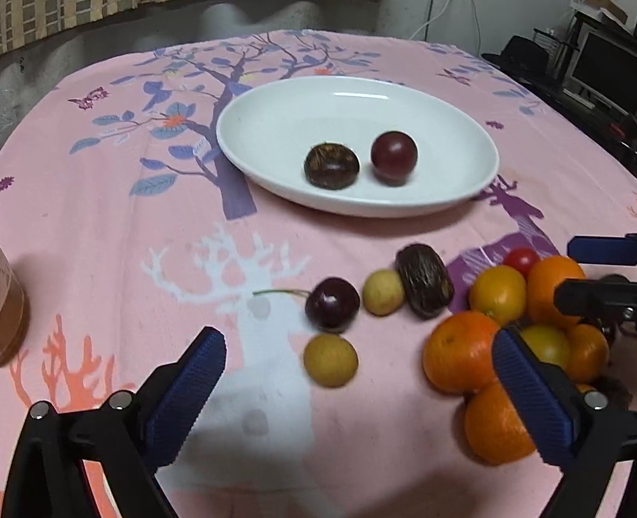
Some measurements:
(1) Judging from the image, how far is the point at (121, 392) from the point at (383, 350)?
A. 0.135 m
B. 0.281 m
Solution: A
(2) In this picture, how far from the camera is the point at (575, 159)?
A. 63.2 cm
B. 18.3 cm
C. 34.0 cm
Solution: C
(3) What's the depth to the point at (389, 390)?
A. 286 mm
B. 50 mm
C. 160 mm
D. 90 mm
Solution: C
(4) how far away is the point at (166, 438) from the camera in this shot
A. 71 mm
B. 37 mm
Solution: A
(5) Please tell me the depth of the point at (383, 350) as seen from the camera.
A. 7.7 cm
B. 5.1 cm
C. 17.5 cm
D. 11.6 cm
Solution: C
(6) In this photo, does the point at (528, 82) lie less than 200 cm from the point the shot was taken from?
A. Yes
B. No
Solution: A
